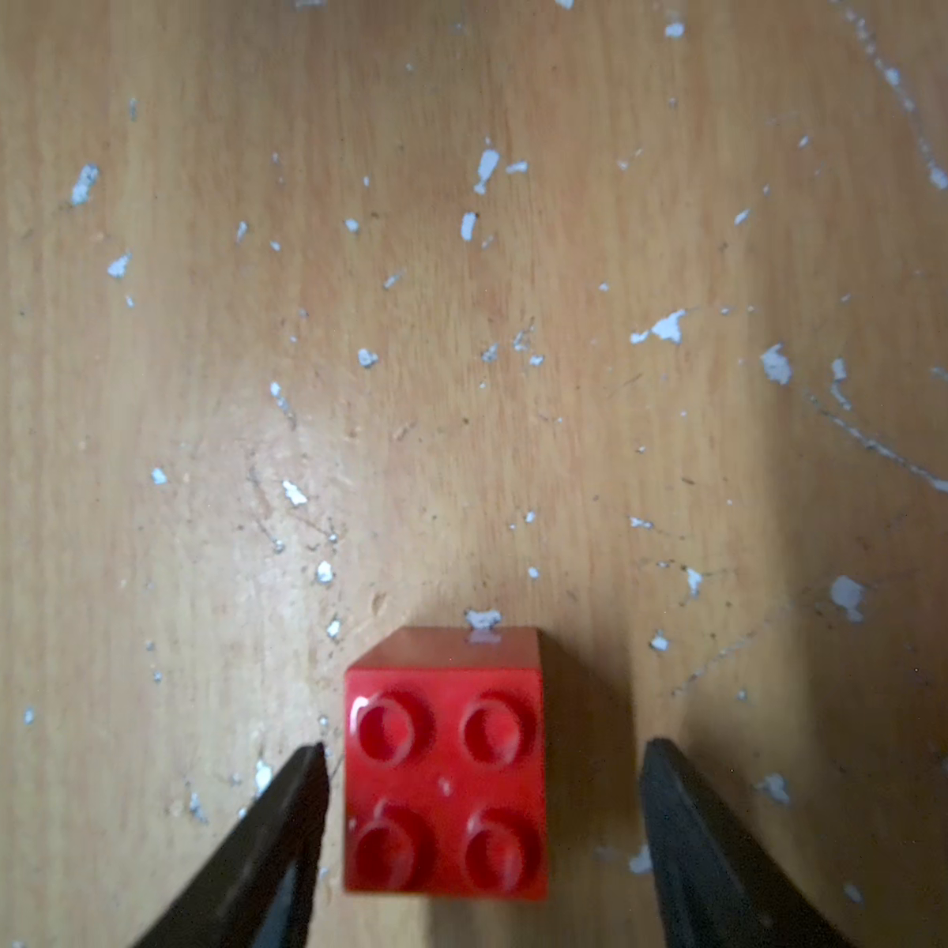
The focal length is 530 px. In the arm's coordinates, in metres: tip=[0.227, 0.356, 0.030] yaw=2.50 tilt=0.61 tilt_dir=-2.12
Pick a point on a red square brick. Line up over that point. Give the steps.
Red square brick: pixel (445, 781)
Where the gripper would land: (473, 772)
Offset right in the picture ≈ -0.004 m
Offset up in the picture ≈ 0.005 m
Picture right, in the arm's axes = (cos(yaw), sin(yaw)) = (cos(2.50), sin(2.50)) = (-0.801, 0.598)
Picture up, in the arm's axes = (-sin(yaw), cos(yaw)) = (-0.598, -0.801)
Move = offset right · picture right + offset up · picture up = -0.004 · (-0.801, 0.598) + 0.005 · (-0.598, -0.801) = (0.000, -0.006) m
Target = tip + move = (0.227, 0.356) + (0.000, -0.006) = (0.227, 0.350) m
Length of the move = √(0.000² + (-0.006)²) = 0.006 m
Lined up to begin with (within 0.02 m)? 0.006 < 0.02, so yes
